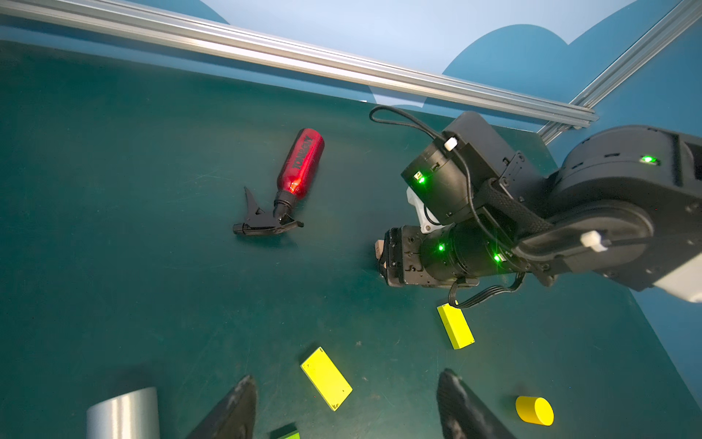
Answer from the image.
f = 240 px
<question>Would you agree or disagree with calling it a mistake to say the red spray bottle seen at [300, 163] is right of the gripper from the camera's view?</question>
<answer>agree</answer>
<question>If paint floods the photo upward from the bottom, does the lime bar stay clear of it longer than the red spray bottle seen at [300, 163]?</question>
<answer>no</answer>
